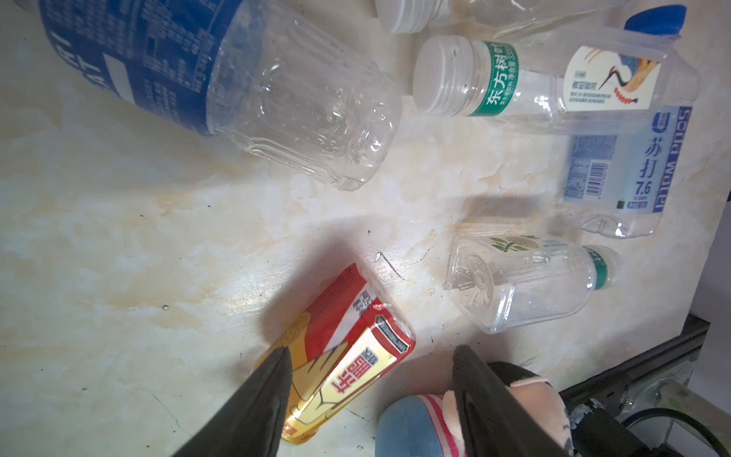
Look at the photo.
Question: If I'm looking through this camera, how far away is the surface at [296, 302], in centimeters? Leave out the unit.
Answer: 18.9

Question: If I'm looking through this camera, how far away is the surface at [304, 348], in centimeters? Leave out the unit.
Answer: 15.3

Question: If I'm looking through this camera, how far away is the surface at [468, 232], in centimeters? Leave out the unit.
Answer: 22.4

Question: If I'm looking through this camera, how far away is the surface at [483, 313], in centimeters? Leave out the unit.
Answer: 18.6

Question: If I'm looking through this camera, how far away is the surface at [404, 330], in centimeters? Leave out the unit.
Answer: 15.6

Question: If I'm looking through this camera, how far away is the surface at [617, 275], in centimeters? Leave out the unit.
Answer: 23.2

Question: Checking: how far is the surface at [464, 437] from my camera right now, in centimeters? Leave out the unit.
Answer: 8.8

